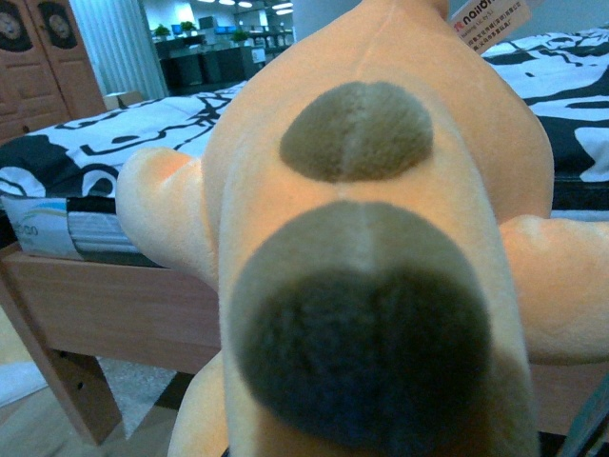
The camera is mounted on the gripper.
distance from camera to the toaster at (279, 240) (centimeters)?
Toaster not found.

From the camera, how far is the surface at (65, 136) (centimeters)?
52 centimeters.

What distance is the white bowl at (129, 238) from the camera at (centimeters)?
Not in frame.

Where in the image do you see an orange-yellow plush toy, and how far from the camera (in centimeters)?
(381, 237), 11 centimeters

